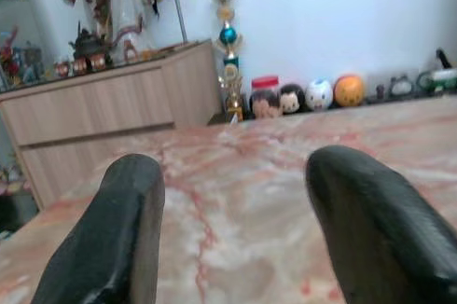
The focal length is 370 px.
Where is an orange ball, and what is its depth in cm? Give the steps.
Pixel: (349, 91)
Edges: (335, 91), (364, 91)
Span in the image = 364 - 335 = 29 px
Real span: about 9.8 cm
Depth = focal length * real span / span in the image = 370 * 9.8 / 29 = 125.0 cm
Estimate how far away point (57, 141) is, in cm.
116.2
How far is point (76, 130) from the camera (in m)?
1.124
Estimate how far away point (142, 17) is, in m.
1.303
